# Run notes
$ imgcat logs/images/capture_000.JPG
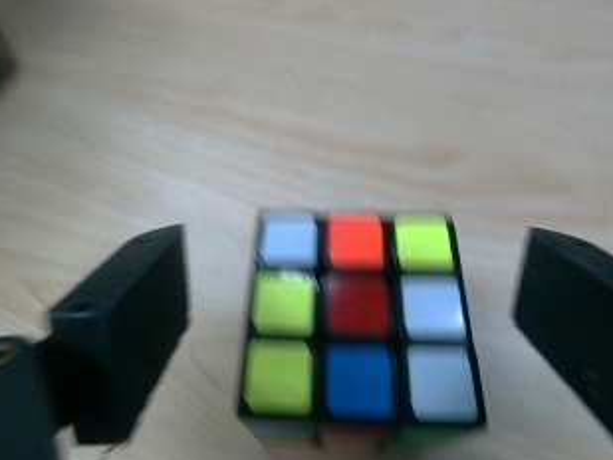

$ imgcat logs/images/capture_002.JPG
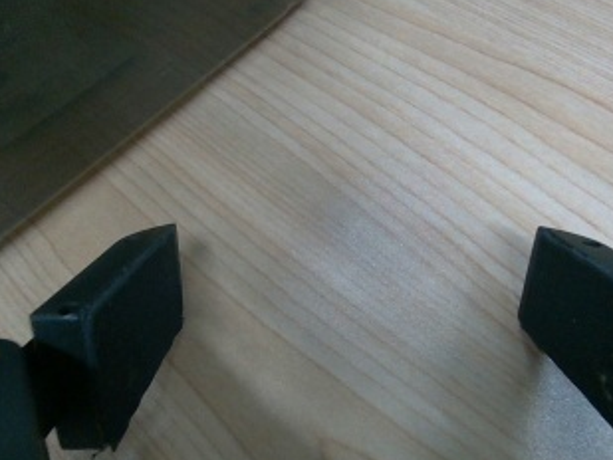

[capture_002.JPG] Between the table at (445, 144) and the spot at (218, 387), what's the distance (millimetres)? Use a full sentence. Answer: The spot at (218, 387) lies at a distance from the table at (445, 144) of about 89 millimetres.
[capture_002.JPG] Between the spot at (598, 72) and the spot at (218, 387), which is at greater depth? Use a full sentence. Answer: Of the two, the spot at (598, 72) and the spot at (218, 387), the farther is the spot at (598, 72).
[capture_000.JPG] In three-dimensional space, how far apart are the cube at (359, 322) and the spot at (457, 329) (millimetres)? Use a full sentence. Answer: The spot at (457, 329) lies at a distance from the cube at (359, 322) of about 23 millimetres.
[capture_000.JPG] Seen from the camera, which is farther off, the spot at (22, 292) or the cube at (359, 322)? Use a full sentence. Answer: Given the spot at (22, 292) and the cube at (359, 322), the farther one from the lens is the spot at (22, 292).
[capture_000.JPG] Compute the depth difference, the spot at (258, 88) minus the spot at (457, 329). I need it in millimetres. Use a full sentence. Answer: The spot at (258, 88) sits deeper in the scene than the spot at (457, 329), by 137 millimetres.
